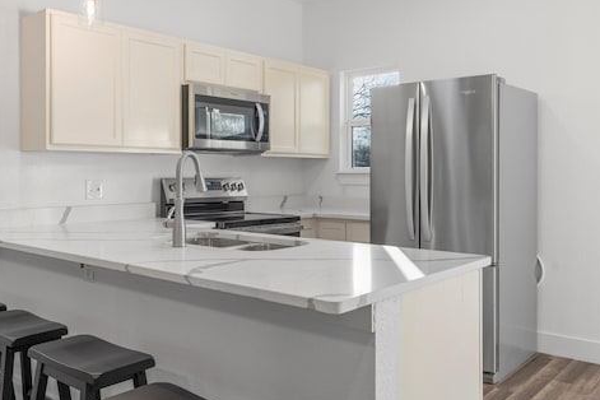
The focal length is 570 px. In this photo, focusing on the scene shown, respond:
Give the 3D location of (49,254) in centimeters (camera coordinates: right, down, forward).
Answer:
(-98, 21, 222)

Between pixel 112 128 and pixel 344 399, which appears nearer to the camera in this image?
pixel 344 399

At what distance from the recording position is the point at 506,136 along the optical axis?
3373 millimetres

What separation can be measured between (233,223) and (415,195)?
47.1 inches

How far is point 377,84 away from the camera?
4799 millimetres

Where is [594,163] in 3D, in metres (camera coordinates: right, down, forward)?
(1.84, -0.23, 3.66)

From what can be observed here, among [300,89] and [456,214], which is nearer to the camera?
[456,214]

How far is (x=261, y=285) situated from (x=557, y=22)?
3.21 m

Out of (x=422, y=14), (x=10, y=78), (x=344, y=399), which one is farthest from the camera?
(x=422, y=14)

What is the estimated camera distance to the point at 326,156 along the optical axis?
16.2 ft

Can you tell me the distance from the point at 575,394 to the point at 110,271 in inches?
97.6

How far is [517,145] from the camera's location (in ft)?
11.6

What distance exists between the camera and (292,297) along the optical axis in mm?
1386

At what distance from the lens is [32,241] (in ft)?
8.08

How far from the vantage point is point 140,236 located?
8.70 ft

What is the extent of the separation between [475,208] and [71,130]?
7.57ft

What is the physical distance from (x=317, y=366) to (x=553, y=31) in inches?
123

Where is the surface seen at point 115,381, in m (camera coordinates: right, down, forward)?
(-0.56, 0.55, 1.75)

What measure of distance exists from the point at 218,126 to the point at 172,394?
2551 millimetres

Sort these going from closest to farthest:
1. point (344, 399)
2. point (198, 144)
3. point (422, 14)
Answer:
point (344, 399) < point (198, 144) < point (422, 14)

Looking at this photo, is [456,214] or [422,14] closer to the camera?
[456,214]

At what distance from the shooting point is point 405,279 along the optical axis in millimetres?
1572

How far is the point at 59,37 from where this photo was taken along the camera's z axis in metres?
3.06
